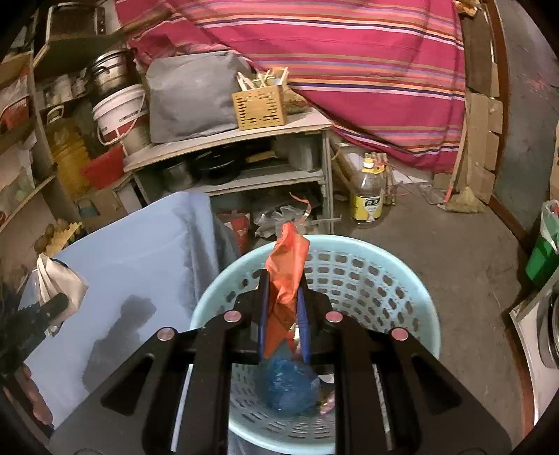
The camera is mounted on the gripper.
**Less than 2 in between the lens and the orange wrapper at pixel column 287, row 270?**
Nope

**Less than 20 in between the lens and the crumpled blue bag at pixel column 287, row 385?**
Yep

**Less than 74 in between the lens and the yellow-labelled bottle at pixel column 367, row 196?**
Yep

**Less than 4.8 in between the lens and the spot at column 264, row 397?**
Nope

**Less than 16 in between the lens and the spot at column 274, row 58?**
Nope

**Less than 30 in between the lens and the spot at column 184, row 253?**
Yep

